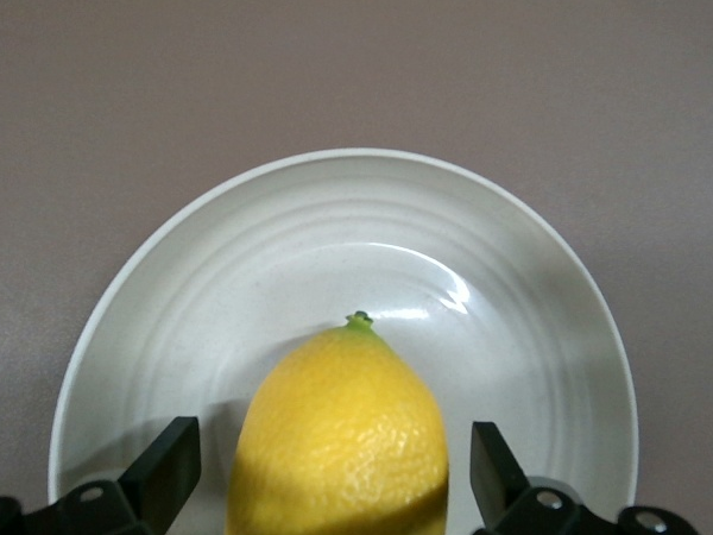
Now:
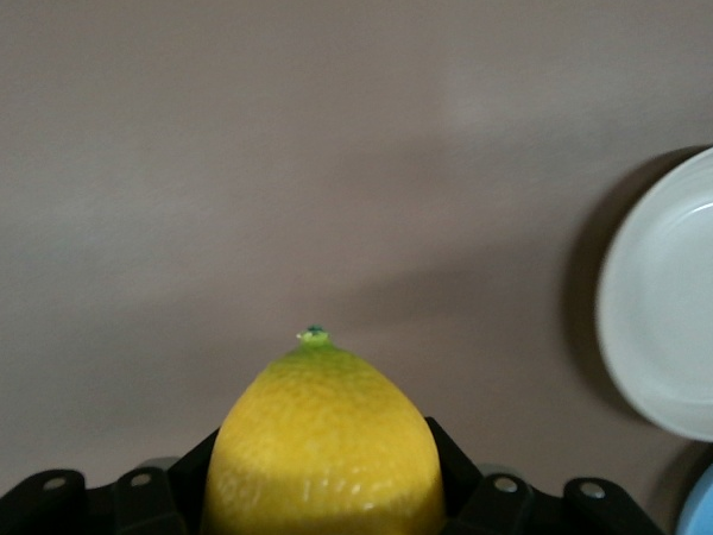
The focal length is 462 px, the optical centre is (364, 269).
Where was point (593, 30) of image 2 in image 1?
[98, 6]
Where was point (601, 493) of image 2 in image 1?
on the gripper
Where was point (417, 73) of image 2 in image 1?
out of view
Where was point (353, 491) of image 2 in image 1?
moved
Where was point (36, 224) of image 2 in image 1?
out of view
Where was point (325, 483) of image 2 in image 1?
moved
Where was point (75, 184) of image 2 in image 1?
out of view
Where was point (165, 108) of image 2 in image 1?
out of view
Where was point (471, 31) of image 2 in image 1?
out of view
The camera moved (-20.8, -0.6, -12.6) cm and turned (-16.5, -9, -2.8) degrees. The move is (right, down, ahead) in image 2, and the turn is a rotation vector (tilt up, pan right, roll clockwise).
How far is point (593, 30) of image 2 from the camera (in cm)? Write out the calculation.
Match in image 1: (98, 6)
Lens distortion: small
Corrected for the turn = (98, 6) rotated by (16.5, 9, 2.8) degrees = (155, -191)
Disparity in x = 155 − 593 = -438 px
Pixels from centre = 155 − 364 = -209 px
Depth = (focal length × move right − pixels from centre × move ahead) / disparity = (462 × (-20.8) − (-209) × (-12.6)) / (-438) = (-9609.6 − 2633.4) / (-438) = -12243 / (-438) = 28.0 cm
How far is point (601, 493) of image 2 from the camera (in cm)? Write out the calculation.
Match in image 1: it moves with the camera, so can't triangulate
Estimated depth ≈ 10.0 cm
